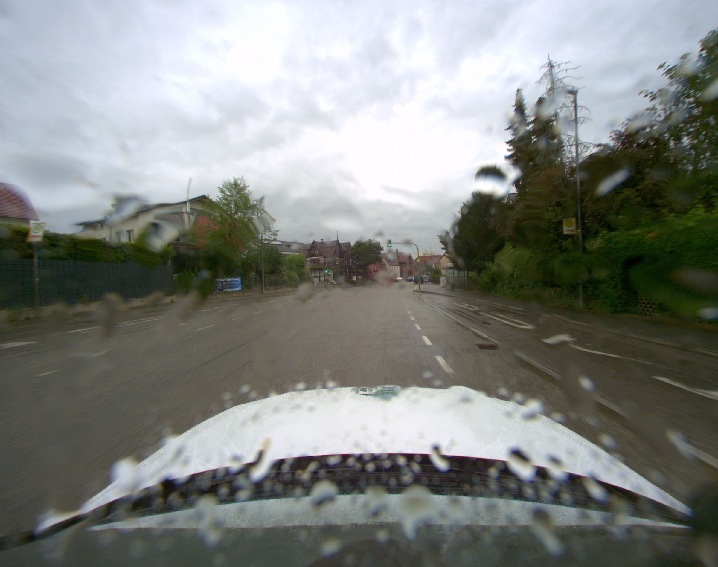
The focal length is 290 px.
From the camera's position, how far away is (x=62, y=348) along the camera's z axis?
6606 mm

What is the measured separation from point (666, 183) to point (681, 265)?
641cm

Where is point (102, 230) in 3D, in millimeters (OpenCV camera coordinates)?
(-29711, -6105, 34803)

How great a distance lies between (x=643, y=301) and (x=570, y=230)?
3390 mm

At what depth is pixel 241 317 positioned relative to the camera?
38.0 feet

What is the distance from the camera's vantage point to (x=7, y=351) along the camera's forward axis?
6.46m

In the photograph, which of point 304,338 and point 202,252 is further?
point 202,252

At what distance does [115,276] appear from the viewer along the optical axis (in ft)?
44.2

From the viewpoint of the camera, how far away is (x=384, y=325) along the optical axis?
31.9 ft

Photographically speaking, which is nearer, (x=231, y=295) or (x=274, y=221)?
(x=231, y=295)

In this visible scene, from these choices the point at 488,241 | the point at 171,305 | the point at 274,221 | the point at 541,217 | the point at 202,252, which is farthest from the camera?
the point at 274,221

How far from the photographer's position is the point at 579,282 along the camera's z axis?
1083 cm

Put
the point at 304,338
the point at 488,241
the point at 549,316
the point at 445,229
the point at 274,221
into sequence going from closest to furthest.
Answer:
the point at 304,338 < the point at 549,316 < the point at 488,241 < the point at 445,229 < the point at 274,221

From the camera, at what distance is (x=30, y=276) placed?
33.9 ft

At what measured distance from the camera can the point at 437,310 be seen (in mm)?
13845

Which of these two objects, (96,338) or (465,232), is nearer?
(96,338)

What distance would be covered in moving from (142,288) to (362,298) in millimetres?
13936

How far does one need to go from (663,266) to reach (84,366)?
43.2ft

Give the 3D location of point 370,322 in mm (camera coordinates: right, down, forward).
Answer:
(425, 1355, 10399)

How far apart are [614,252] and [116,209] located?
135 ft

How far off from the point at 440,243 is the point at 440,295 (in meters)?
4.53

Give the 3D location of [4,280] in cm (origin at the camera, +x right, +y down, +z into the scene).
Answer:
(-1125, -10, 969)

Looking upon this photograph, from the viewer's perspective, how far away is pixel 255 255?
82.3 ft
